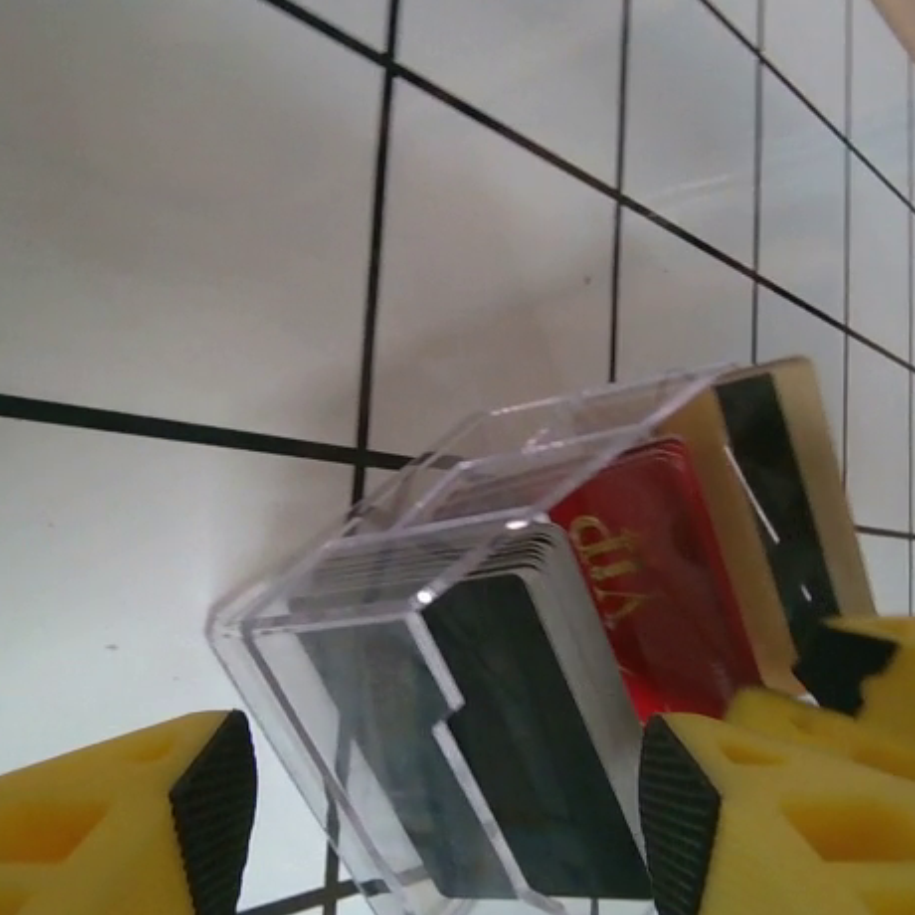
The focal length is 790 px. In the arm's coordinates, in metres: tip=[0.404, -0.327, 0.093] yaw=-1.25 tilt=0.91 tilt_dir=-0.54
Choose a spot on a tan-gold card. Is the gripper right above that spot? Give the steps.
Tan-gold card: pixel (788, 478)
Where the gripper would land: (150, 662)
Offset right in the picture ~ 0.113 m
Offset up in the picture ~ 0.037 m
Picture right, in the arm's axes = (cos(yaw), sin(yaw)) = (cos(-1.25), sin(-1.25)) = (0.315, -0.949)
Picture up, in the arm's axes = (-sin(yaw), cos(yaw)) = (0.949, 0.315)
Move = offset right * picture right + offset up * picture up = 0.113 * (0.315, -0.949) + 0.037 * (0.949, 0.315) = (0.071, -0.096) m
Goal = tip + move = (0.404, -0.327) + (0.071, -0.096) = (0.475, -0.423) m
Length of the move = sqrt(0.071**2 + (-0.096)**2) = 0.119 m
Lined up (within 0.02 m)? 0.119 >= 0.02, so no
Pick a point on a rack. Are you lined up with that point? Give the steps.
Rack: pixel (398, 639)
Where the gripper would land: (150, 662)
Offset right in the picture ~ 0.028 m
Offset up in the picture ~ 0.007 m
Picture right, in the arm's axes = (cos(yaw), sin(yaw)) = (cos(-1.25), sin(-1.25)) = (0.315, -0.949)
Picture up, in the arm's axes = (-sin(yaw), cos(yaw)) = (0.949, 0.315)
Move = offset right * picture right + offset up * picture up = 0.028 * (0.315, -0.949) + 0.007 * (0.949, 0.315) = (0.015, -0.024) m
Goal = tip + move = (0.404, -0.327) + (0.015, -0.024) = (0.419, -0.351) m
Length of the move = sqrt(0.015**2 + (-0.024)**2) = 0.028 m
Lined up (within 0.02 m)? 0.028 >= 0.02, so no
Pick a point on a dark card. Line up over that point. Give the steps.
Dark card: pixel (532, 758)
Where the gripper would land: (150, 662)
Offset right in the picture ~ 0.052 m
Offset up in the picture ~ -0.017 m
Picture right, in the arm's axes = (cos(yaw), sin(yaw)) = (cos(-1.25), sin(-1.25)) = (0.315, -0.949)
Picture up, in the arm's axes = (-sin(yaw), cos(yaw)) = (0.949, 0.315)
Move = offset right * picture right + offset up * picture up = 0.052 * (0.315, -0.949) + (-0.017) * (0.949, 0.315) = (0.000, -0.055) m
Goal = tip + move = (0.404, -0.327) + (0.000, -0.055) = (0.404, -0.382) m
Length of the move = sqrt(0.000**2 + (-0.055)**2) = 0.055 m
Lined up already (within 0.02 m)? 0.055 >= 0.02, so no
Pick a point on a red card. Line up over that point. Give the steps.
Red card: pixel (669, 597)
Where the gripper would land: (150, 662)
Offset right in the picture ~ 0.088 m
Offset up in the picture ~ 0.012 m
Picture right, in the arm's axes = (cos(yaw), sin(yaw)) = (cos(-1.25), sin(-1.25)) = (0.315, -0.949)
Picture up, in the arm's axes = (-sin(yaw), cos(yaw)) = (0.949, 0.315)
Move = offset right * picture right + offset up * picture up = 0.088 * (0.315, -0.949) + 0.012 * (0.949, 0.315) = (0.039, -0.080) m
Goal = tip + move = (0.404, -0.327) + (0.039, -0.080) = (0.443, -0.407) m
Length of the move = sqrt(0.039**2 + (-0.080)**2) = 0.089 m
Lined up already (within 0.02 m)? 0.089 >= 0.02, so no
